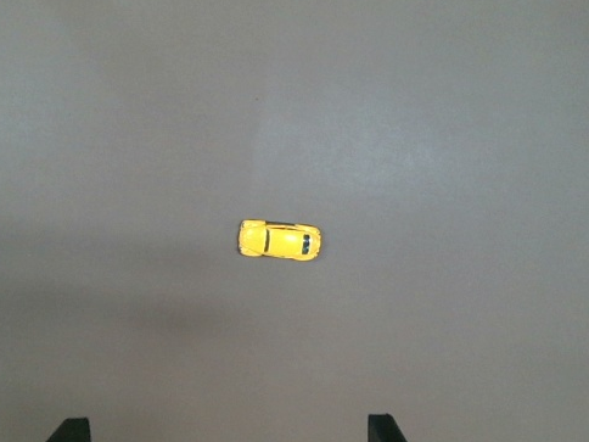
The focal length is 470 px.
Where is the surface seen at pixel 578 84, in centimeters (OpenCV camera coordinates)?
(35.6, -17.1, 62.6)

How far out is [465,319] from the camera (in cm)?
64.0

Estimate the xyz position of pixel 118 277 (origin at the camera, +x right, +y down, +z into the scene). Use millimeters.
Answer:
(-239, 76, 621)

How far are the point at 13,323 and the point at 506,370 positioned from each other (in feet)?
2.239

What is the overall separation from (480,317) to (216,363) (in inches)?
14.28

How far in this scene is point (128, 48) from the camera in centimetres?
60.4

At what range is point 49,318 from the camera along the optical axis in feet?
2.035

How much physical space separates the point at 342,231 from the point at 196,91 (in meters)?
0.262

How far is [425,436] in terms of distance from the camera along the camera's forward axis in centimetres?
64.9

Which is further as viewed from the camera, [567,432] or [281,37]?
[567,432]

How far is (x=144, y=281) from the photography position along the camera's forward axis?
622 mm

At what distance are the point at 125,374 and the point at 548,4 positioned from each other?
72.9 cm

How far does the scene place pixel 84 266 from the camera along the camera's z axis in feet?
2.027

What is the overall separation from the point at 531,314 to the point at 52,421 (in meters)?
0.680

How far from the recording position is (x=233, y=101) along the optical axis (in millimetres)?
612

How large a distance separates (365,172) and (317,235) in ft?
0.346

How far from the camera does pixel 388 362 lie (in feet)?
2.102

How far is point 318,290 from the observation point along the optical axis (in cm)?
63.1

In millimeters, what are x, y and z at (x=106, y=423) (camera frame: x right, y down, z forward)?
(-267, 286, 632)

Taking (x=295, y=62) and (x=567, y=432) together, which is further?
(x=567, y=432)
